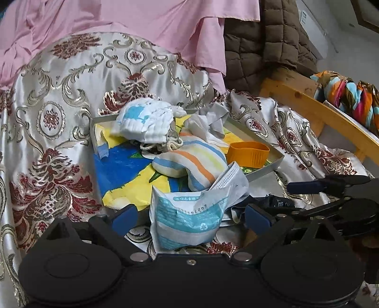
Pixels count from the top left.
**Question:** From where the camera sits, does the gold-and-red patterned satin cover located at (59, 118) lie nearer than the wooden bed rail located at (308, 104)?
**Answer:** yes

**Question:** How far is point (170, 183) from where the picture was taken?
**Answer:** 269 mm

**Question:** 700 mm — is point (196, 144) closer than that to the camera?
**Answer:** yes

**Question:** What's the z-distance of point (133, 41) from the camera?
**Answer:** 438 mm

**Question:** Which of these two is further from the camera: the white-and-blue glove located at (141, 120), the grey face mask located at (234, 179)?
**Answer:** the white-and-blue glove

